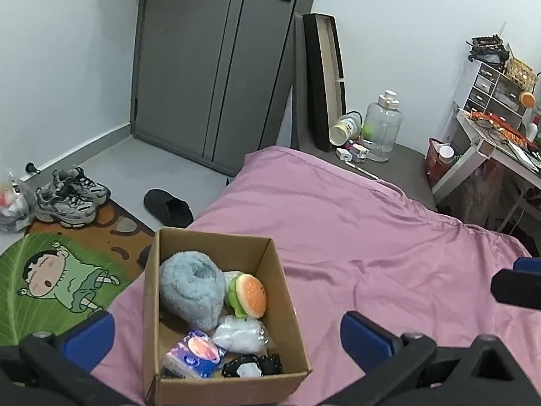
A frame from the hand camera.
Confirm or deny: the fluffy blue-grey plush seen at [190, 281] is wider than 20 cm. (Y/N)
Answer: N.
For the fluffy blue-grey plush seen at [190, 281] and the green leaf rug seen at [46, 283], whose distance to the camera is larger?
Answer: The green leaf rug.
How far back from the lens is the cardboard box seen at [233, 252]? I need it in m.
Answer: 0.472 m.
